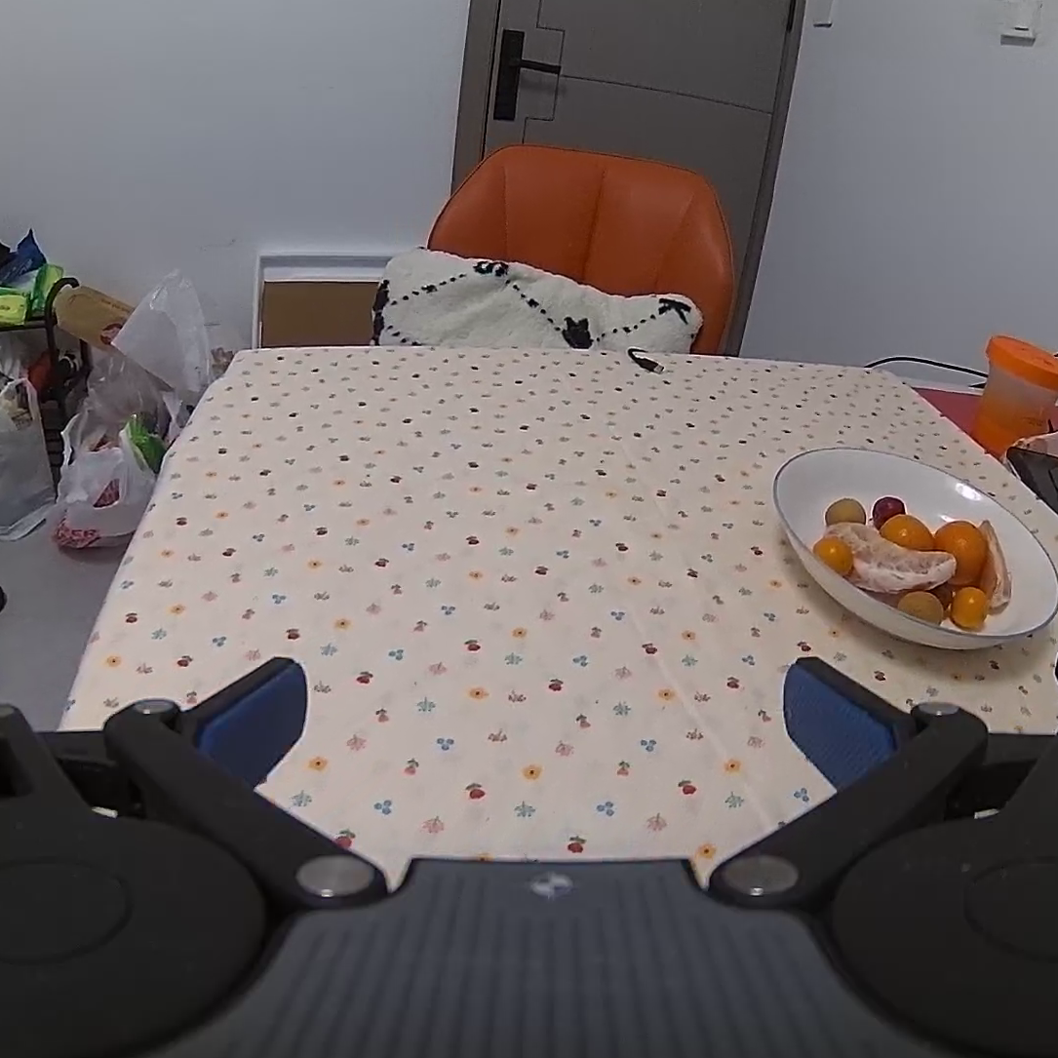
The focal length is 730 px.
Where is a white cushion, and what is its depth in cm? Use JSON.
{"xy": [537, 309], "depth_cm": 100.1}
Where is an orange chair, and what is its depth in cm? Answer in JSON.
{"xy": [591, 231], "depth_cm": 109.5}
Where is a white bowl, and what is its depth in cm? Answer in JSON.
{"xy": [1035, 611], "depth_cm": 36.7}
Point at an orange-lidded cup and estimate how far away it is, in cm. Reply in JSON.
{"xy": [1025, 392], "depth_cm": 59.7}
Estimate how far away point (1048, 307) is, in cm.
98.8
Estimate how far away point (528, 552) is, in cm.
41.2
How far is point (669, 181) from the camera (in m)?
1.051
